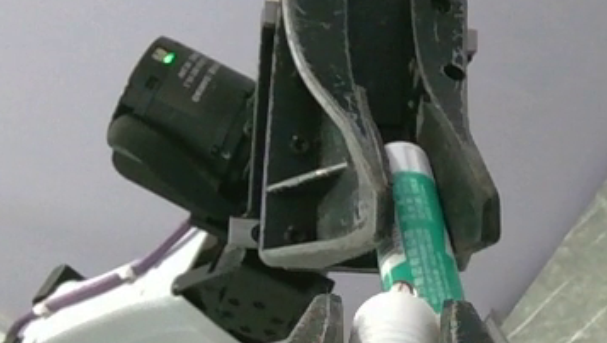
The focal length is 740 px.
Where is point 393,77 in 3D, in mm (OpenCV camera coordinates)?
(32, -33, 258)

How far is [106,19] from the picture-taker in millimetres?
783

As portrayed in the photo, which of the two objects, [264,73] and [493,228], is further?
[264,73]

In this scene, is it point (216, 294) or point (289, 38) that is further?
point (216, 294)

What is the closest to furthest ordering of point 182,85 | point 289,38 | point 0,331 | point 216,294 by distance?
point 289,38
point 182,85
point 216,294
point 0,331

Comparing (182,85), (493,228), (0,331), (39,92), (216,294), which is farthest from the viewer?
(0,331)

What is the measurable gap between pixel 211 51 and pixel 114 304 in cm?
37.9

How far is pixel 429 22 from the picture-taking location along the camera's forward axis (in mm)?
252

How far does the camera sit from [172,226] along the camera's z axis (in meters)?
0.831

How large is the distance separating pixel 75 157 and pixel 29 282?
0.150 metres

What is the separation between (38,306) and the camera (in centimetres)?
54.3

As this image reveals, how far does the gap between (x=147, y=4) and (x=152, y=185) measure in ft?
1.478

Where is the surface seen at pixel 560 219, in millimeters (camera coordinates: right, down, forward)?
(285, 53, 783)

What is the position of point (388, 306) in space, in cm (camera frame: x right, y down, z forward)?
(1.6, 2.5, 13.4)

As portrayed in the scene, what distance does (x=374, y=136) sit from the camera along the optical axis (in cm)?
19.3

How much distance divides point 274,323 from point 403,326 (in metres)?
0.272

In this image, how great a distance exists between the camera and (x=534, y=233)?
78.9 cm

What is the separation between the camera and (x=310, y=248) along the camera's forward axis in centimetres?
21.2

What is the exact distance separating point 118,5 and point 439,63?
0.596 meters

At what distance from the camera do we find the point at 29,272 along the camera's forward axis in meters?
0.849

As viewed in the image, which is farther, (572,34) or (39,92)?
(39,92)

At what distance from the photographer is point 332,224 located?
21.5cm

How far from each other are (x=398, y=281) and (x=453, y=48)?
0.348ft
